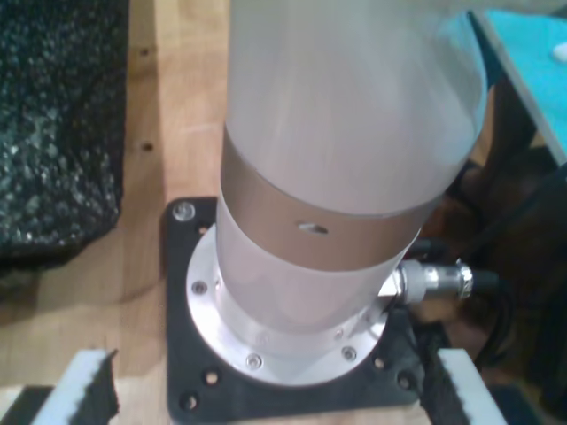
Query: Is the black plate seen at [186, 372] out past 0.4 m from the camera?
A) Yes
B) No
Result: B)
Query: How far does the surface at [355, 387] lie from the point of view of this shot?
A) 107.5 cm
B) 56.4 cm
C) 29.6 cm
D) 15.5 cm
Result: C)
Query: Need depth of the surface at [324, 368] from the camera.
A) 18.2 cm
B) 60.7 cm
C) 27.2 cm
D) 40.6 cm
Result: C)
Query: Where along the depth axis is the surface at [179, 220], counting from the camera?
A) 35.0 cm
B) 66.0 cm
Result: A)
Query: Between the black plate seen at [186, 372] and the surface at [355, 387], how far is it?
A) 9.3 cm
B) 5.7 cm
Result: A)
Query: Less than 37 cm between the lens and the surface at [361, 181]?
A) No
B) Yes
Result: B)
